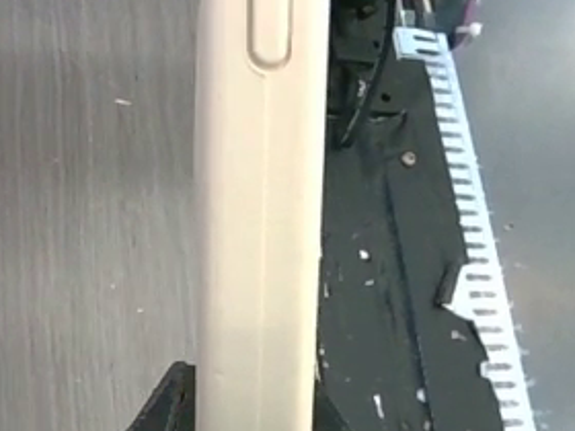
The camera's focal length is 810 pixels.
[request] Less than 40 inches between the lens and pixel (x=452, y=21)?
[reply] Yes
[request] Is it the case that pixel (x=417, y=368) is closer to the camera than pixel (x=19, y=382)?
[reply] No
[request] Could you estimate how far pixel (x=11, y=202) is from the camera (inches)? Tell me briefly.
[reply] 16.1 inches, roughly.
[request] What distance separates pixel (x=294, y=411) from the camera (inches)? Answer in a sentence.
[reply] Pixel (x=294, y=411) sits about 3.1 inches away.
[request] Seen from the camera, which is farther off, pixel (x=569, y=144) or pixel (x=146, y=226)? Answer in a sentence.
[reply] Pixel (x=569, y=144), it's more distant.
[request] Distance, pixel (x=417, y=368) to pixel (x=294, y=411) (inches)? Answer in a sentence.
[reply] I'd say 15.0 inches.
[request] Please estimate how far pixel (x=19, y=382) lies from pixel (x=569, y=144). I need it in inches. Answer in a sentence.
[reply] I get 15.4 inches.
